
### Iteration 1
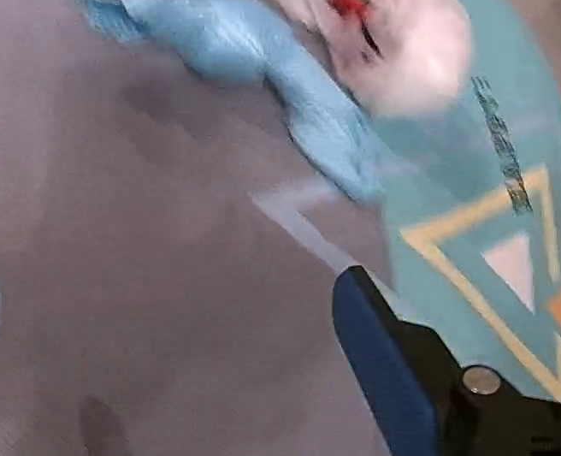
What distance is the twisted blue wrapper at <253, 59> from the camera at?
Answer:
17.5cm
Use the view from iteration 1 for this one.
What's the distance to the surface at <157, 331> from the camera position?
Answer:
15.2cm

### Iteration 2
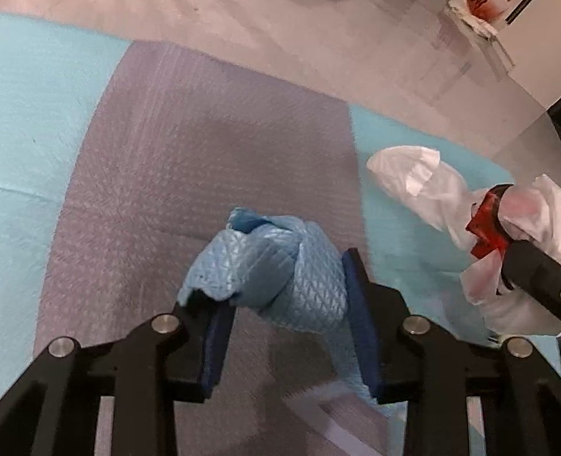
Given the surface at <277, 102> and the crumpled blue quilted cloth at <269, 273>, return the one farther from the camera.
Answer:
the surface at <277, 102>
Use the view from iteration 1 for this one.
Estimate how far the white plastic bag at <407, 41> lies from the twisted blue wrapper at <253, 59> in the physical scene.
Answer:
6.0cm
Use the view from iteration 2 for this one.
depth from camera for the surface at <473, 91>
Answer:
121.0cm
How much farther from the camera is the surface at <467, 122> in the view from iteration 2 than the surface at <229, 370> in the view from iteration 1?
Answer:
88.2cm
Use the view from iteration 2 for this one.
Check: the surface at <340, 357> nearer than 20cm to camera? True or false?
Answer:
true
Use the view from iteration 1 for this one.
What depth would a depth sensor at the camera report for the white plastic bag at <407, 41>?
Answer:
18.4cm
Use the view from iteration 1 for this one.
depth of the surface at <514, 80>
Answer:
31.6cm
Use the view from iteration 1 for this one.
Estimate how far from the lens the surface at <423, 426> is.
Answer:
7.7cm
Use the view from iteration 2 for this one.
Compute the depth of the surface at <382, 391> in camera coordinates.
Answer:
7.0cm
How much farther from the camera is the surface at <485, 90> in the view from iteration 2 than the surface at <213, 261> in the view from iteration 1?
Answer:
111.3cm
